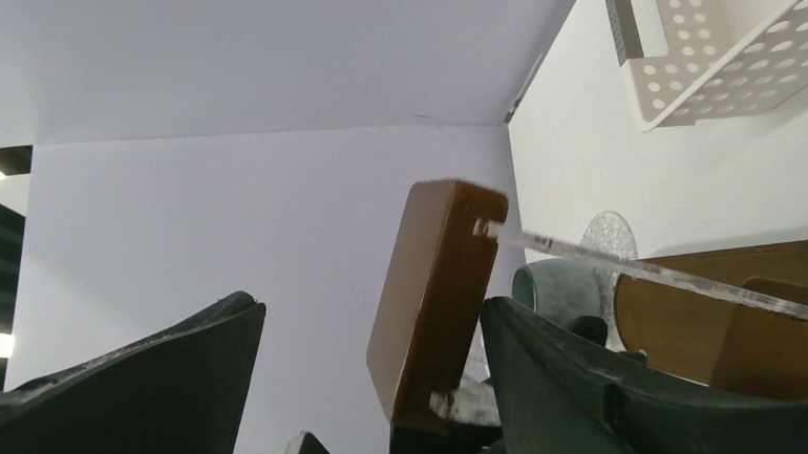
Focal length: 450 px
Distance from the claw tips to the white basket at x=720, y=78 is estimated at 26.1 cm.
